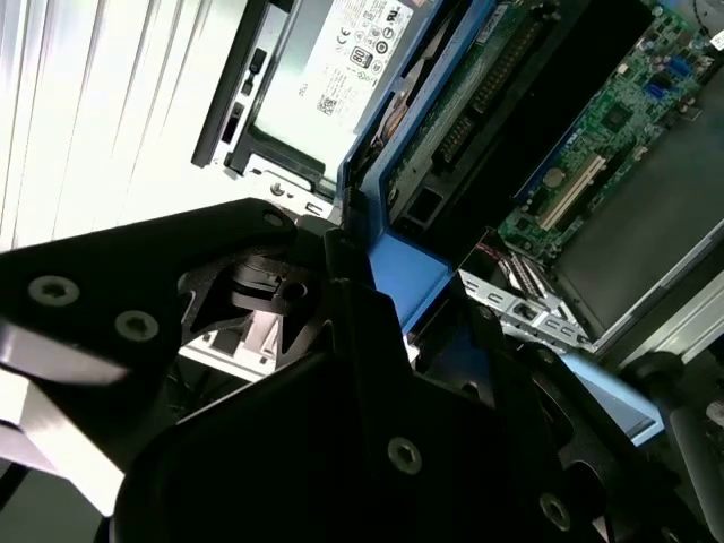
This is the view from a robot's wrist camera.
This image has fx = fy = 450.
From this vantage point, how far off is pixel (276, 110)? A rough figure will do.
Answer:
28 centimetres
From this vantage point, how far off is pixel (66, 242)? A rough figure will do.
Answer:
7 centimetres
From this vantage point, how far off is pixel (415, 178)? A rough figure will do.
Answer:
13 centimetres
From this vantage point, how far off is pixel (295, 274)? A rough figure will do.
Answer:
11 centimetres
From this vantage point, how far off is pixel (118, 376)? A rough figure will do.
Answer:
6 centimetres
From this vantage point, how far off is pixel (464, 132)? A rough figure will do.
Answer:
12 centimetres
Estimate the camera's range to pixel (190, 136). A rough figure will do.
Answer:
28 centimetres
